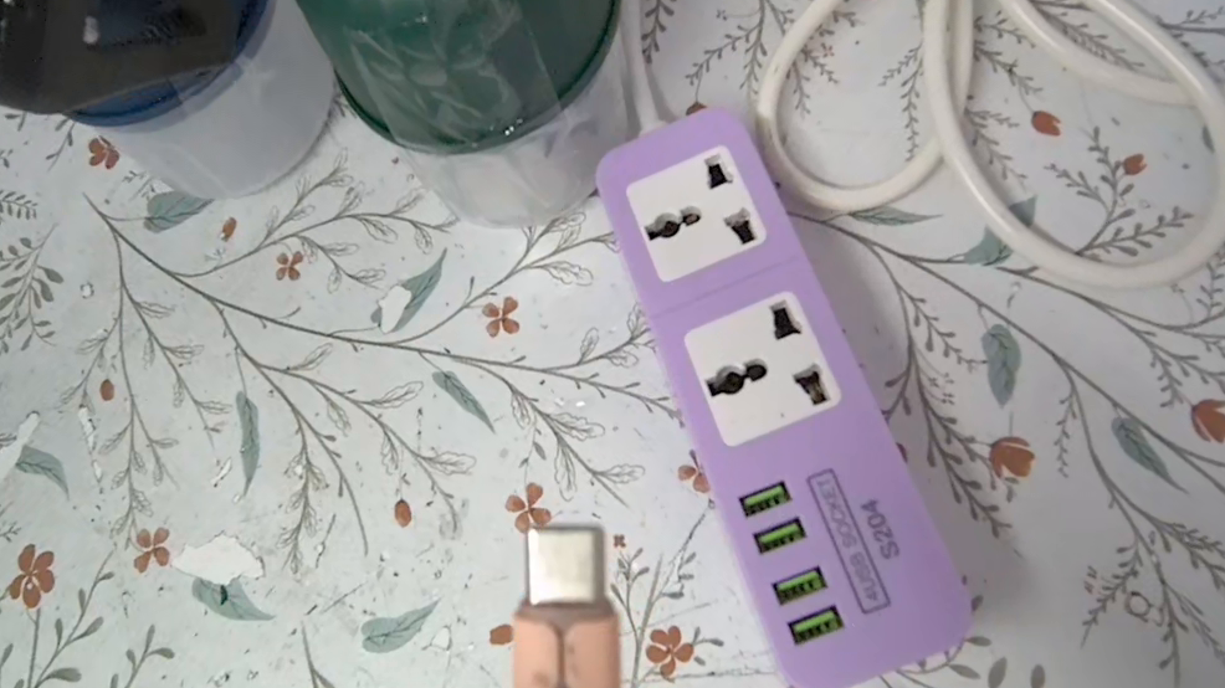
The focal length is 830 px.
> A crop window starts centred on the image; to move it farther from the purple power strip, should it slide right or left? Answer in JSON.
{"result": "left"}
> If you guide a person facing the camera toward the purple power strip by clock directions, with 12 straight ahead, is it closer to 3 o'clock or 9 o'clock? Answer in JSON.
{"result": "9 o'clock"}
